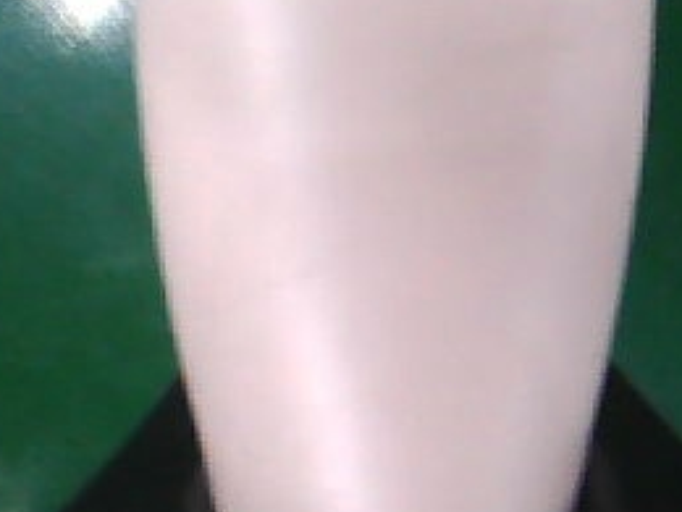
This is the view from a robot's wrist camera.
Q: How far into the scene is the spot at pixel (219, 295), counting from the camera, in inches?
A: The depth is 3.6in.
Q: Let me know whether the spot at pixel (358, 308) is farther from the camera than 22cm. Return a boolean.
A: False
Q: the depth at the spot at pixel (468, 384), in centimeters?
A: Around 9.0cm.
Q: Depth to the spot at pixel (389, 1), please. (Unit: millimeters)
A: 83mm or so.
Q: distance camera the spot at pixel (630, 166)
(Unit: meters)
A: Close to 0.096m.
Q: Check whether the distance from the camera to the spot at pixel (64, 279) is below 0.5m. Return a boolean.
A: True
